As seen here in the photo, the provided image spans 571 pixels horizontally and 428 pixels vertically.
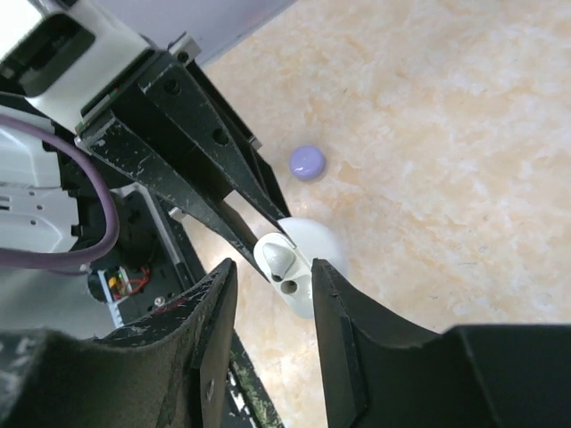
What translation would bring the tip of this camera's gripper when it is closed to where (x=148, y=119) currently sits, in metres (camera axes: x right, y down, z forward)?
(-0.066, -0.070, 0.028)

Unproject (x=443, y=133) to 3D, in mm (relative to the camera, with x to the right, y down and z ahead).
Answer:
(210, -111, 460)

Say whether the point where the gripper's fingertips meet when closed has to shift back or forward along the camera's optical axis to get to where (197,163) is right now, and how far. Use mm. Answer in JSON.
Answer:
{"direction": "forward", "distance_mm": 59}

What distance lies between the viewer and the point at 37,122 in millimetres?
255

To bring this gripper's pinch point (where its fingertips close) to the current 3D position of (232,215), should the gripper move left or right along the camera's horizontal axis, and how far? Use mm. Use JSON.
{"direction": "left", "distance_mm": 28}

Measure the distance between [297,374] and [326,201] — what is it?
22.1 cm

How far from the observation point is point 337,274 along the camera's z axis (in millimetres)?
121

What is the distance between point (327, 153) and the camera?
0.497 meters

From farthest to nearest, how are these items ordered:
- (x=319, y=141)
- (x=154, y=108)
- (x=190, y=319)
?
(x=319, y=141) > (x=154, y=108) > (x=190, y=319)

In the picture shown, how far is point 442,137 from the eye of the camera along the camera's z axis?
18.05 inches

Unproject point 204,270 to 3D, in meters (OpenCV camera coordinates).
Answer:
(-0.115, 0.076, 0.498)

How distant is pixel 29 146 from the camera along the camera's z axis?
0.832 feet

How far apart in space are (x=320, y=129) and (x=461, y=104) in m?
0.192

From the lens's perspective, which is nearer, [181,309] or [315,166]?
[181,309]

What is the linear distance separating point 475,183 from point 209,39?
0.519 meters

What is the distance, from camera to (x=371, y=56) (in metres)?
0.526

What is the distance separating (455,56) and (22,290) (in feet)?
2.494

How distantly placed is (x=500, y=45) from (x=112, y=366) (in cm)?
59.3

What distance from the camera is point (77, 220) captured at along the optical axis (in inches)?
14.95

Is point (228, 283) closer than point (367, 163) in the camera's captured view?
Yes

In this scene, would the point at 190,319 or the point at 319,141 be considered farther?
the point at 319,141

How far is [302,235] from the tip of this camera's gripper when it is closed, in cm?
2.0

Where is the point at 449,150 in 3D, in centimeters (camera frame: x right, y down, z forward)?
(21.3, -8.7, 45.1)

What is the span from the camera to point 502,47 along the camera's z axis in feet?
1.553

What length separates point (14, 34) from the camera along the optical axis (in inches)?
4.75

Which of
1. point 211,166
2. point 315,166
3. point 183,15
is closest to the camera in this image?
point 211,166

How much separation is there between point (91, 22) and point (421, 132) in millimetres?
419
